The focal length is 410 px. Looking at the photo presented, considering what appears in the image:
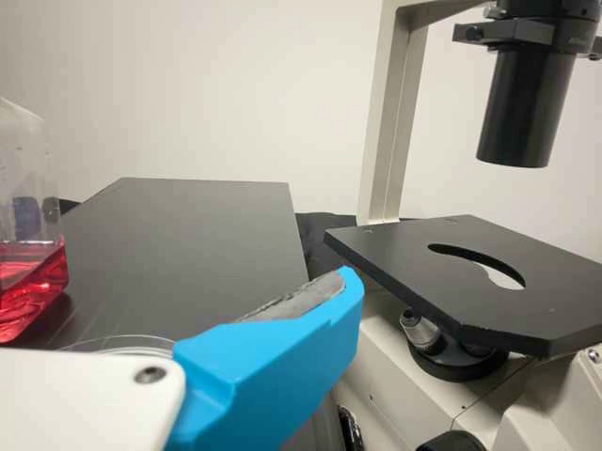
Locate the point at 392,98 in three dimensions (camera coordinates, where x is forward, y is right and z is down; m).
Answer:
(0.375, 0.087, -0.117)

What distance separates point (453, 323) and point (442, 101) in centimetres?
87.4

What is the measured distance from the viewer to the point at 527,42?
0.23m

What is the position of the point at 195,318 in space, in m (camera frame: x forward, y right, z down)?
(0.256, -0.064, 0.058)

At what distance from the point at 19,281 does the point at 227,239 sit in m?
0.18

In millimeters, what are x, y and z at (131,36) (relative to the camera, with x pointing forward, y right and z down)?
(891, -357, -410)

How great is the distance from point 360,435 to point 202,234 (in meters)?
0.23

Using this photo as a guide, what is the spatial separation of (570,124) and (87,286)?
1.13 m

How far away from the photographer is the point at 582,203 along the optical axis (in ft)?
3.56

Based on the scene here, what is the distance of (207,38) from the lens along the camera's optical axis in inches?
35.44

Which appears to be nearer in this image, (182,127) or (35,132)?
(35,132)

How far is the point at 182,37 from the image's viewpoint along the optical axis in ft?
2.94

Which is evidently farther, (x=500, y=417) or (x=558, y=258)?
(x=558, y=258)

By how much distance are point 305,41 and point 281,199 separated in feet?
1.80

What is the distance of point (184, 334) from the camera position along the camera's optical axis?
24.2cm

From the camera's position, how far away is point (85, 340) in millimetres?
230

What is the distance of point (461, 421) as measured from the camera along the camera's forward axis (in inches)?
10.74

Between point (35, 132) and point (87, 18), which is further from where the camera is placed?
point (87, 18)

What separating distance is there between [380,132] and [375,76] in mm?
51

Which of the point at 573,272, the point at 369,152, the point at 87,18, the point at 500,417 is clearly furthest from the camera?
the point at 87,18

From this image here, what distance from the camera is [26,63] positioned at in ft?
2.95

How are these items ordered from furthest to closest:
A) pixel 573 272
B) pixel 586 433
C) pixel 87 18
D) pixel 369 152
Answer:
pixel 87 18
pixel 369 152
pixel 573 272
pixel 586 433

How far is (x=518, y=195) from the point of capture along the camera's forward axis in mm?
1072
